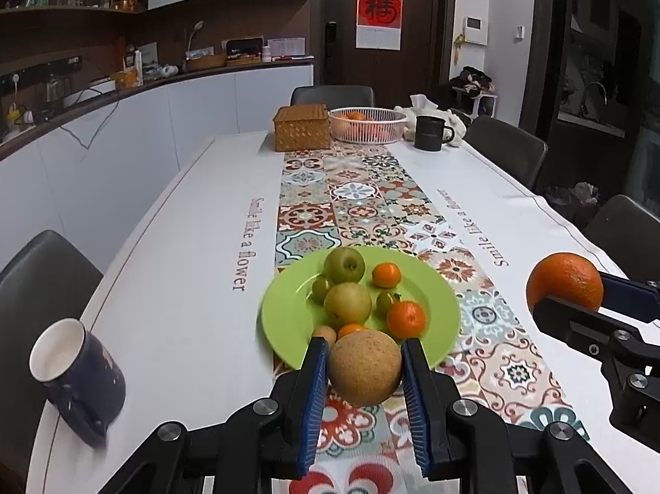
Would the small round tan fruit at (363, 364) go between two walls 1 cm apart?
no
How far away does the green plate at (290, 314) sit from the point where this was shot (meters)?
roughly 0.345 m
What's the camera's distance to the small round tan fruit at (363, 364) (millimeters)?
roughly 103 mm
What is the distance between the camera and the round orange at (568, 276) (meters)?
roughly 0.129 m
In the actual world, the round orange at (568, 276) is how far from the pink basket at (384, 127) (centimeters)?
roughly 86.0 cm
